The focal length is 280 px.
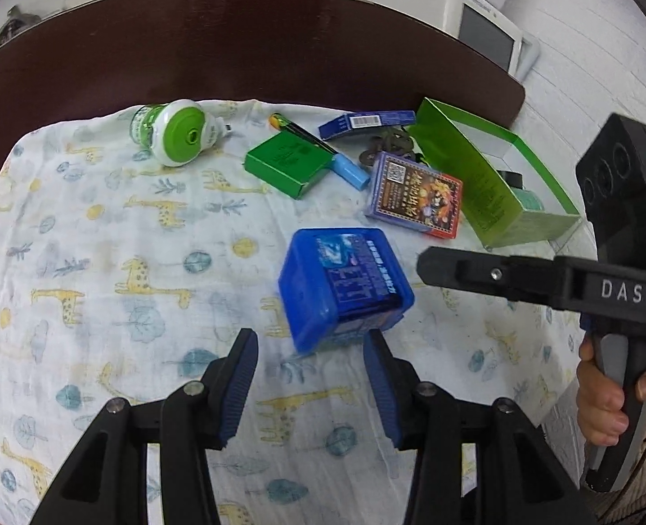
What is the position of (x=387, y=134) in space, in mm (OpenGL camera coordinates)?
(68, 133, -261)

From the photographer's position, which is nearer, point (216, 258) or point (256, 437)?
point (256, 437)

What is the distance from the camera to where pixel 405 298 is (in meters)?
0.134

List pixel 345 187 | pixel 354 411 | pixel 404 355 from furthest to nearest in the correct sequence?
pixel 345 187 → pixel 404 355 → pixel 354 411

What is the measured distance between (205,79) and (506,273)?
308 mm

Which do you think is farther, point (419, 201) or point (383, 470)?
point (419, 201)

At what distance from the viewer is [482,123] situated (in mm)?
368

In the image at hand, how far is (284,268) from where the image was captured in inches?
5.95

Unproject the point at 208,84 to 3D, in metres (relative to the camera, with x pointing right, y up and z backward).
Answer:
(-0.120, 0.190, -0.230)

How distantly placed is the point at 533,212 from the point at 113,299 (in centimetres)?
37.6

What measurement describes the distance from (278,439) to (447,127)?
35.7 centimetres

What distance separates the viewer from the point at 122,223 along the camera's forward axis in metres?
0.171

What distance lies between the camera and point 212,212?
0.199 meters

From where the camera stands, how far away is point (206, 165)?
0.227 m

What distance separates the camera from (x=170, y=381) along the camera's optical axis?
0.128 m

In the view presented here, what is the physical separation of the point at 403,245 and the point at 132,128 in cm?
27.9

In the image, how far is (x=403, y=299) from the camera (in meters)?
0.133

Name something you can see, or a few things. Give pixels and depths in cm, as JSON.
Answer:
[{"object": "giraffe-print cloth", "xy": [111, 264], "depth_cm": 15.1}, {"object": "light blue cylinder", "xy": [349, 172], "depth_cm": 25.1}]
